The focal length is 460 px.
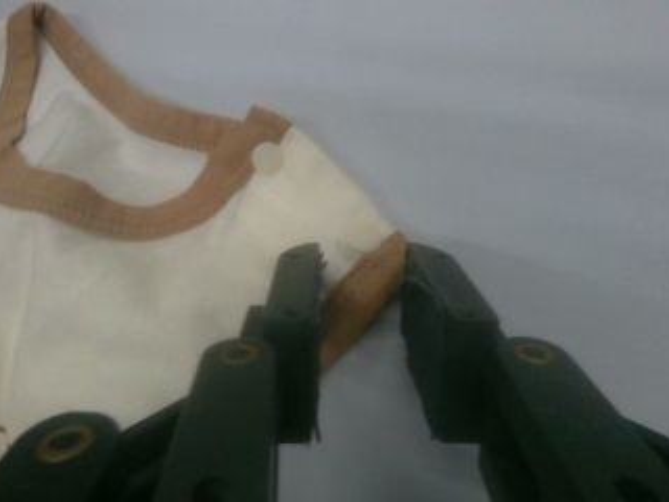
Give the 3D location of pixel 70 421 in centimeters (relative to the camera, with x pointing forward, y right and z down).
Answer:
(5.7, -3.4, 2.2)

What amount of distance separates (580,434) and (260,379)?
0.04m

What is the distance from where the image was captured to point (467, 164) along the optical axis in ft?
0.41

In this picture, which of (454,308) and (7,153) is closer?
(454,308)

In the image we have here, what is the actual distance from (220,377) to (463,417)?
0.04 m

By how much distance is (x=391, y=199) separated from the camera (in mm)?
125

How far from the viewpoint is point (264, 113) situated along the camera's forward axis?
13.2 centimetres

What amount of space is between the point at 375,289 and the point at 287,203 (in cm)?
3.3

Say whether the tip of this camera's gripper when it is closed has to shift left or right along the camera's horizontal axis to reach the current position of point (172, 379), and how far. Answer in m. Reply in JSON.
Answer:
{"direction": "left", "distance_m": 0.041}

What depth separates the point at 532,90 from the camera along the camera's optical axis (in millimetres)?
131

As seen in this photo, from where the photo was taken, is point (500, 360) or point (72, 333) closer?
point (500, 360)

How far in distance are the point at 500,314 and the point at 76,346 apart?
10.0 cm

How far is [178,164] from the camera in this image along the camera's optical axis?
132 millimetres

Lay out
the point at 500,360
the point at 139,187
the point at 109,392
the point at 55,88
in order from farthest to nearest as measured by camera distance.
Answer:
the point at 55,88 → the point at 139,187 → the point at 109,392 → the point at 500,360

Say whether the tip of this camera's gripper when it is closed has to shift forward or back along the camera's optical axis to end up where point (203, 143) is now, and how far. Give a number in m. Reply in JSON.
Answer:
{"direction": "forward", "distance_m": 0.020}

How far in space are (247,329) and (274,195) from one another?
4.5 cm

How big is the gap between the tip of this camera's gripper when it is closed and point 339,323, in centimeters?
2.2

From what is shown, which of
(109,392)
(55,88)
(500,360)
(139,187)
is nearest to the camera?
(500,360)

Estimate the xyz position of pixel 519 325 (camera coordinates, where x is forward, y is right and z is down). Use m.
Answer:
(0.108, 0.044, 0.018)

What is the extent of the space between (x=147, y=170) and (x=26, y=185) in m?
0.04

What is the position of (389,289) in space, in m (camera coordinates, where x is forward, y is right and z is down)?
(0.093, 0.011, 0.008)

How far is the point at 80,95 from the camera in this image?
15.9 cm

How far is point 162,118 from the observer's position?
0.463 feet

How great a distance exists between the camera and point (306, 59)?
0.488 ft

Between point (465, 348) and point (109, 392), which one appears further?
point (109, 392)

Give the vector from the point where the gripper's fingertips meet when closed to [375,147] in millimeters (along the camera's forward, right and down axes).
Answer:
(20, 6, -37)

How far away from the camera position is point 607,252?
0.365ft
